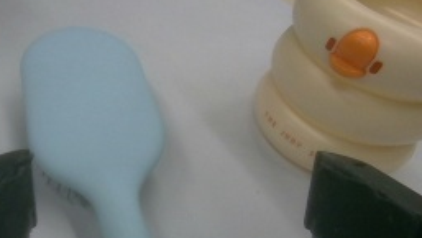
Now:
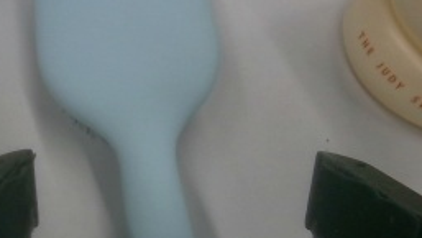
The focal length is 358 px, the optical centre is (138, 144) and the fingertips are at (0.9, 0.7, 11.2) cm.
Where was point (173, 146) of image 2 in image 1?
[136, 198]
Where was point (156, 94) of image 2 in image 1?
[120, 158]
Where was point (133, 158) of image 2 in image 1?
[107, 206]
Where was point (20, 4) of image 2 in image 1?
[9, 111]
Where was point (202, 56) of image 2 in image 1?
[151, 130]
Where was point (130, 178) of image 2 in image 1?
[106, 222]
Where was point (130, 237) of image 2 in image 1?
out of view
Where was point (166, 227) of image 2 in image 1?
out of view
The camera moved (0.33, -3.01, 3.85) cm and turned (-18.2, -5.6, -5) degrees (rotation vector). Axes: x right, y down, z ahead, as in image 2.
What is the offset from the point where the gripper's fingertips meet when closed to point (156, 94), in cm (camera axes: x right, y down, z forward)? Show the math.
Same point in image 1: (120, 158)
Lens distortion: small
With the camera's turn undone = (120, 158) rotated by (18.2, 5.6, 5) degrees = (159, 42)
Shift in y = 42 - 94 = -52 px
Pixels from centre = 42 - 144 = -102 px
Depth = (focal length * move down - pixels from centre * move ahead) / shift = (358 * (-3.01) - (-102) * 3.85) / (-52) = (-1077.58 - (-392.7)) / (-52) = -684.88 / (-52) = 13.2 cm
Right of the camera = (x - centre x) * depth / focal length = (156 - 138) * 13.2 / 358 = 0.7 cm
Down from the camera = (y - centre y) * depth / focal length = (94 - 144) * 13.2 / 358 = -1.8 cm
From the fingertips = (right, down, depth) - fingertips = (0.7, -1.8, 13.2) - (0.9, 0.7, 11.2) = (-0.2, -2.5, 2.0) cm
Would the fingertips close on that exact spot? no
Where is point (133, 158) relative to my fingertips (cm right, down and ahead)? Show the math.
Same point in image 1: (107, 206)
Lens distortion: small
With the camera's turn undone = (107, 206) rotated by (18.2, 5.6, 5) degrees = (142, 90)
Shift in y = 90 - 158 = -68 px
Pixels from centre = 90 - 144 = -54 px
Depth = (focal length * move down - pixels from centre * move ahead) / shift = (358 * (-3.01) - (-54) * 3.85) / (-68) = (-1077.58 - (-207.9)) / (-68) = -869.68 / (-68) = 12.8 cm
Right of the camera = (x - centre x) * depth / focal length = (133 - 138) * 12.8 / 358 = -0.2 cm
Down from the camera = (y - centre y) * depth / focal length = (158 - 144) * 12.8 / 358 = 0.5 cm
From the fingertips = (right, down, depth) - fingertips = (-0.2, 0.5, 12.8) - (0.9, 0.7, 11.2) = (-1.1, -0.2, 1.6) cm
Would the fingertips close on that exact spot? no
